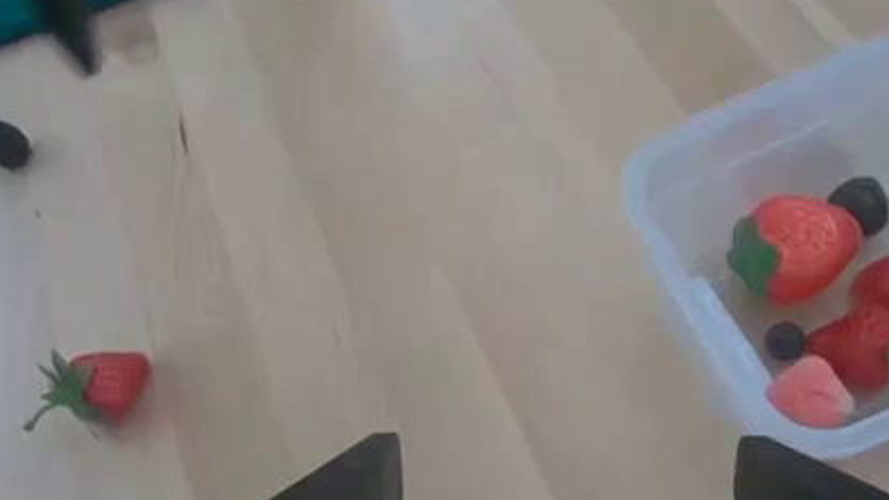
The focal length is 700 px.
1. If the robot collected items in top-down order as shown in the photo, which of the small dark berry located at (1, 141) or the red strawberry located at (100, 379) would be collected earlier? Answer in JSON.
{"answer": "the small dark berry"}
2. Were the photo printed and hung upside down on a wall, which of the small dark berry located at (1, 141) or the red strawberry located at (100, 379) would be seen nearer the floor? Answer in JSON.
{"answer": "the small dark berry"}
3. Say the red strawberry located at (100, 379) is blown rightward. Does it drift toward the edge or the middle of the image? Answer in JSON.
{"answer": "the middle"}
